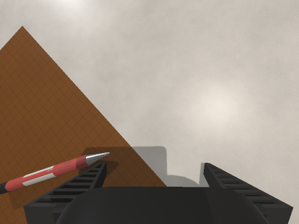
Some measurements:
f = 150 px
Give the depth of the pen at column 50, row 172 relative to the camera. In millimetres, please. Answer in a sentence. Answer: The distance between the lens and the pen at column 50, row 172 is 141 millimetres.
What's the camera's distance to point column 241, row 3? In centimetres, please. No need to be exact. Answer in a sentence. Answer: The distance between the lens and point column 241, row 3 is 14 centimetres.
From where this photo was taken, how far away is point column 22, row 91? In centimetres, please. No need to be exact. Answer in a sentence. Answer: The distance from the camera to point column 22, row 91 is 17 centimetres.
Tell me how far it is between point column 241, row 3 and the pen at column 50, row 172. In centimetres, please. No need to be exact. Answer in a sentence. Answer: The real-world distance between point column 241, row 3 and the pen at column 50, row 172 is approximately 23 centimetres.
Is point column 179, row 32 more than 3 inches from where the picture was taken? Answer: Yes.
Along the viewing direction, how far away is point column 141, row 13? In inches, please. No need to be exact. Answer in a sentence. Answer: The distance from the camera to point column 141, row 13 is 6 inches.
